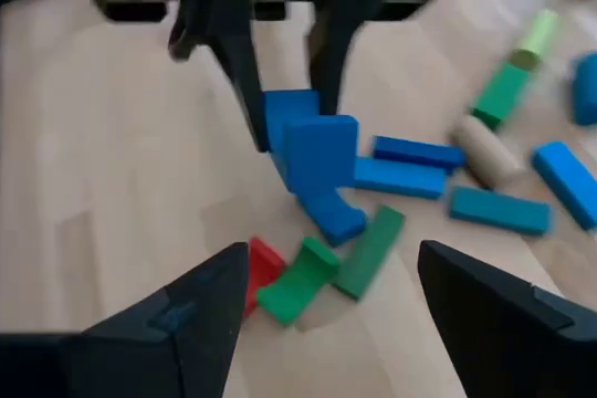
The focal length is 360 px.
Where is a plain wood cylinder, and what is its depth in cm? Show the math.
Pixel: (483, 149)
Edge pixels: (457, 125), (509, 182)
Span in pixels = sqrt((509 - 457)**2 + (182 - 125)**2) = 77 px
True span ~ 6.3 cm
Depth = focal length * true span / span in pixels = 360 * 6.3 / 77 = 29.5 cm
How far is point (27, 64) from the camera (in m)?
0.429
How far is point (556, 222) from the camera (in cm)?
28.1
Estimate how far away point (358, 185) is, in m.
0.306
